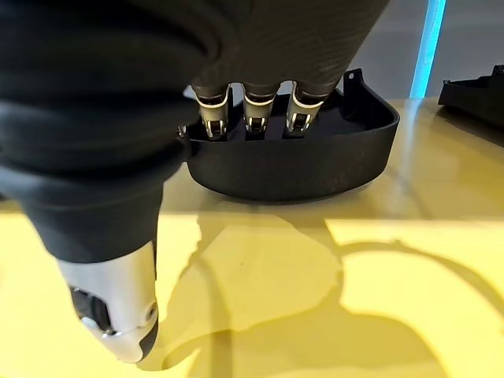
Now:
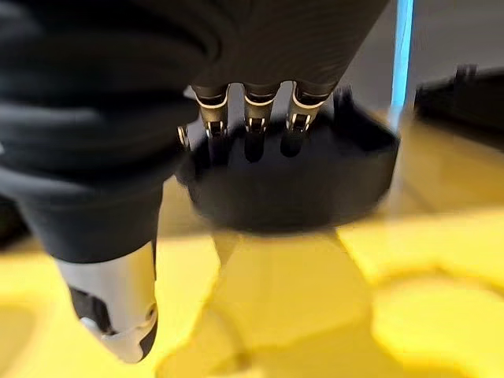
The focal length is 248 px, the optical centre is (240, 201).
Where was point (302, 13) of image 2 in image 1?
on the gripper
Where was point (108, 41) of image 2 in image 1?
on the gripper
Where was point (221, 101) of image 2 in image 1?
on the gripper
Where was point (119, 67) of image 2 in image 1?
on the gripper
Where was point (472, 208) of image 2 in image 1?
[493, 216]
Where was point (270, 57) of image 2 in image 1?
on the gripper
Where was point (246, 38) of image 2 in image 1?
on the gripper
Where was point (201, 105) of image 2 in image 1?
on the gripper
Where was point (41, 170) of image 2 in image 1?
on the gripper
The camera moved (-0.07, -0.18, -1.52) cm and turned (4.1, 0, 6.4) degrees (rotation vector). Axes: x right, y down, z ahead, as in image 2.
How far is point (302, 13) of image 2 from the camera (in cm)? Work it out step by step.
Same point in image 1: it moves with the camera, so can't triangulate
Depth by eye ~ 6.3 cm
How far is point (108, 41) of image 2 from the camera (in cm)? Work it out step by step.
Same point in image 1: it moves with the camera, so can't triangulate
Depth by eye ~ 3.9 cm
